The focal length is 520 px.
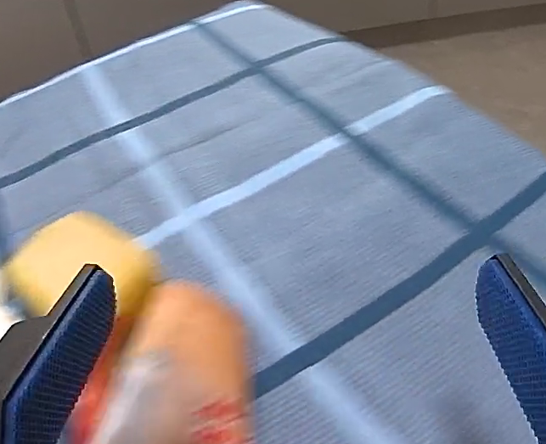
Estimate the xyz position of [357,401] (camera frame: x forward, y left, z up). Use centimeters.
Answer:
(20.1, -3.3, -7.3)

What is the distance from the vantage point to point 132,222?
11.16 inches

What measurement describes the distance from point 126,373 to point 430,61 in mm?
1189

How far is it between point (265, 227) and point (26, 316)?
13.3 cm

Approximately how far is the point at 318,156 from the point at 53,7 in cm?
101.9

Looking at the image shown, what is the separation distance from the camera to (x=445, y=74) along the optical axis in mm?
1154

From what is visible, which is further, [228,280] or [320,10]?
[320,10]

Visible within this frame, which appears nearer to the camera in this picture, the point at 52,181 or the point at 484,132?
the point at 484,132

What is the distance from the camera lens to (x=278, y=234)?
265mm

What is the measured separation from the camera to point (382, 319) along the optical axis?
225mm

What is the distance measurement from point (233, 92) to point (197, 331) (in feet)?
0.679

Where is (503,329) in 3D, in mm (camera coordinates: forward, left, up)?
(102, -48, -24)

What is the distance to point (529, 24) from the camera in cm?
124.7

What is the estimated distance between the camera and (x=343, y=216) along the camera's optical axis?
0.878 ft

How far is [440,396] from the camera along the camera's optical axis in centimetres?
19.4

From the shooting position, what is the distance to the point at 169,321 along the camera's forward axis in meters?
0.196

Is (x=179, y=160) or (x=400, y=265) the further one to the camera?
(x=179, y=160)
